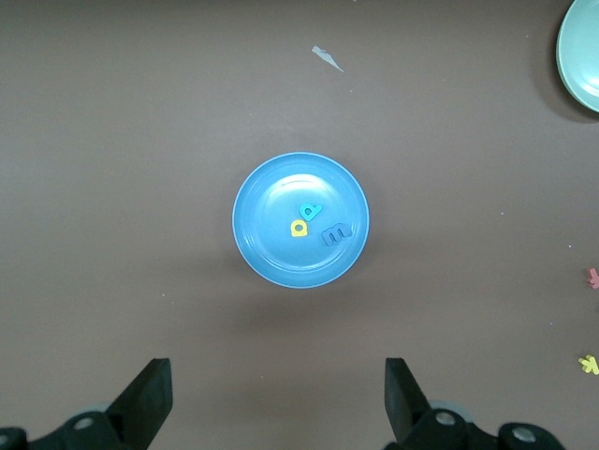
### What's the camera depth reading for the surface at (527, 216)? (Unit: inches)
About 22.0 inches.

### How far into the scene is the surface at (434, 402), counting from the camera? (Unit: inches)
About 23.2 inches.

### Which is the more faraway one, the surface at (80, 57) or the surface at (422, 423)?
The surface at (80, 57).

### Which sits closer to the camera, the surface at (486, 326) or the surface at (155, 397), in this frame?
The surface at (155, 397).

